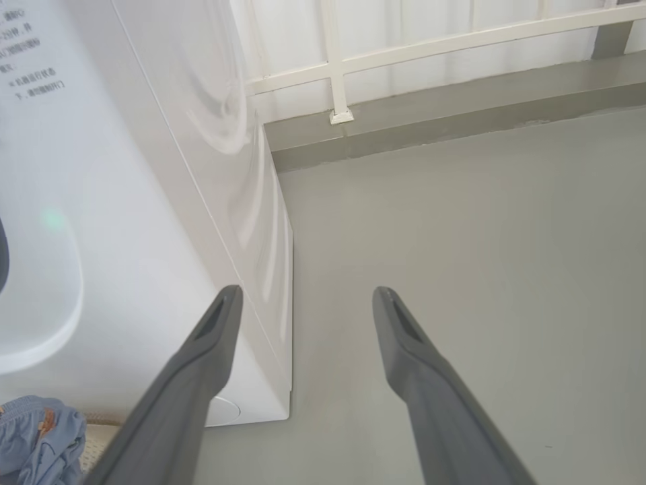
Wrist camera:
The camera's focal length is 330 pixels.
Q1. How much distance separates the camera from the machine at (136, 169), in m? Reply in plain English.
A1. The camera is separated from the machine at (136, 169) by 0.175 meters.

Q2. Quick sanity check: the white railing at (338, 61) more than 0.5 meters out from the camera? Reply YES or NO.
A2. YES

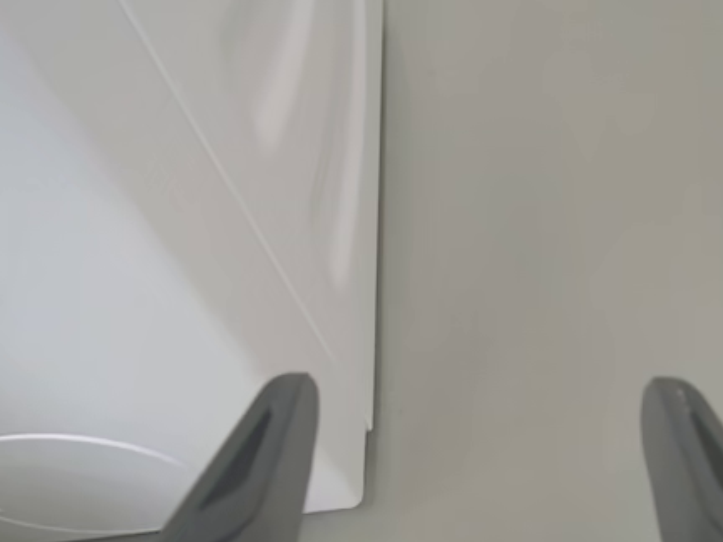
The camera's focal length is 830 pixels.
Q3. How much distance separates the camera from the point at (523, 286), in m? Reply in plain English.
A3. The camera is separated from the point at (523, 286) by 0.415 meters.

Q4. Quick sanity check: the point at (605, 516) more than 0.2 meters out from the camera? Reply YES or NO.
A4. YES

